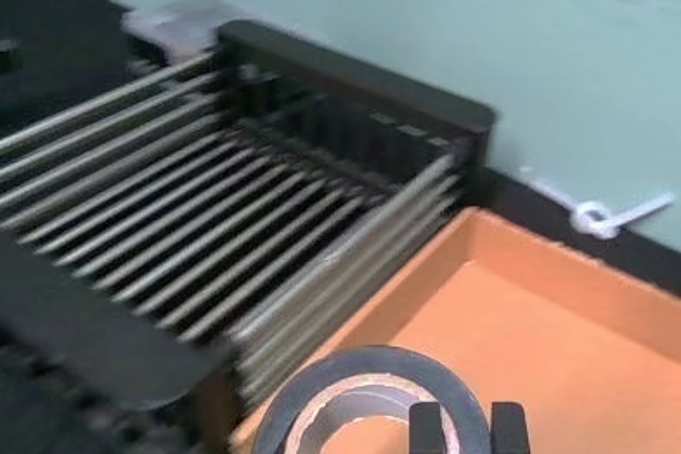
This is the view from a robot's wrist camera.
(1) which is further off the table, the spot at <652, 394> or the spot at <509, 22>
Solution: It's the spot at <509, 22>.
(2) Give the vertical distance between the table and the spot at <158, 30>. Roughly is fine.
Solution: Its height is 49 mm.
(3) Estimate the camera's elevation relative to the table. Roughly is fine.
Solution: The camera is at 280 mm.
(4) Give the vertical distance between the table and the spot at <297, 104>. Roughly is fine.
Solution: It's 48 mm up.
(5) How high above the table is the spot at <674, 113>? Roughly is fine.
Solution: It's 93 mm up.
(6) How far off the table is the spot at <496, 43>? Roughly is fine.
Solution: Its height is 96 mm.
